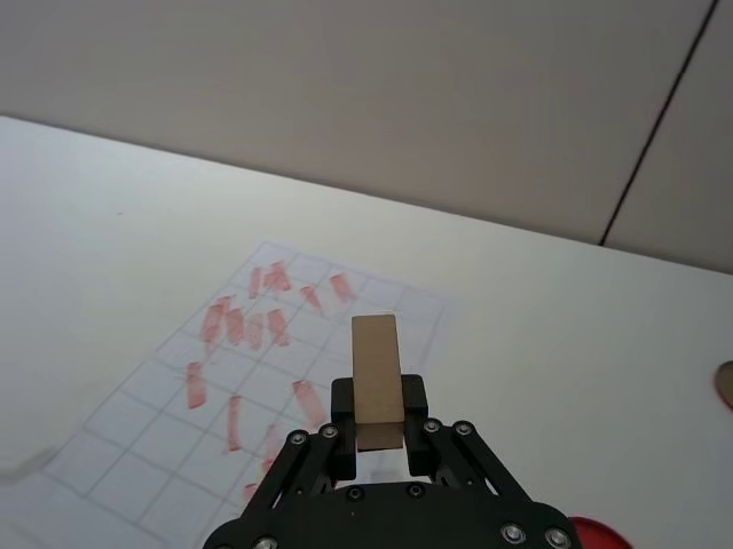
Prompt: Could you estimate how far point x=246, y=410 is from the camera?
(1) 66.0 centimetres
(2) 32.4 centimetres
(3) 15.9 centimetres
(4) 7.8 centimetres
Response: (2)

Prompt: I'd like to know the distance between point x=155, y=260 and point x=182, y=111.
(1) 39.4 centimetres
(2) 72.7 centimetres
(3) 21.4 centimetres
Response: (3)

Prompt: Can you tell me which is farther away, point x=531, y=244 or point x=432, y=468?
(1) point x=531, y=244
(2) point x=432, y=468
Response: (1)

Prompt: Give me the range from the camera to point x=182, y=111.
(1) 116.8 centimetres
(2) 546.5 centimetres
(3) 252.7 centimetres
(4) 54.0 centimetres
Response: (4)

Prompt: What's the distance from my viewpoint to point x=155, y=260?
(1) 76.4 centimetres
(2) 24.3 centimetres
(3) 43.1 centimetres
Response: (3)

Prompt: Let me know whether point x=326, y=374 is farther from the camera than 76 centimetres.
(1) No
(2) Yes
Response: (1)

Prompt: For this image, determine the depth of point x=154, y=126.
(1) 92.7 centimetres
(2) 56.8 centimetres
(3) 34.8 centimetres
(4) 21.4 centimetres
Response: (2)

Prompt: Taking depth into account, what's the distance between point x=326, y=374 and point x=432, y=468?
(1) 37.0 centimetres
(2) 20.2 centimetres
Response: (2)

